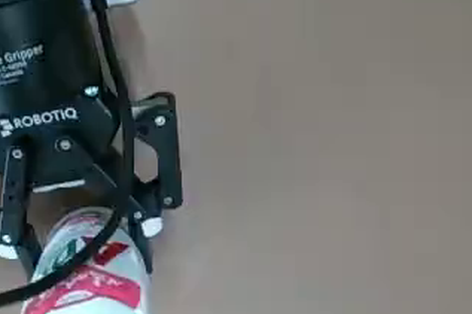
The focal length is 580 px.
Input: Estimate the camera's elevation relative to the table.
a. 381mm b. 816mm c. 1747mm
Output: a. 381mm
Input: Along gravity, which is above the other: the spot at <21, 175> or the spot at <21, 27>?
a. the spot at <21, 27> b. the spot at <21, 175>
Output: a. the spot at <21, 27>
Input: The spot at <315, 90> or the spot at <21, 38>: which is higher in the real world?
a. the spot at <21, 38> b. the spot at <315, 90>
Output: a. the spot at <21, 38>
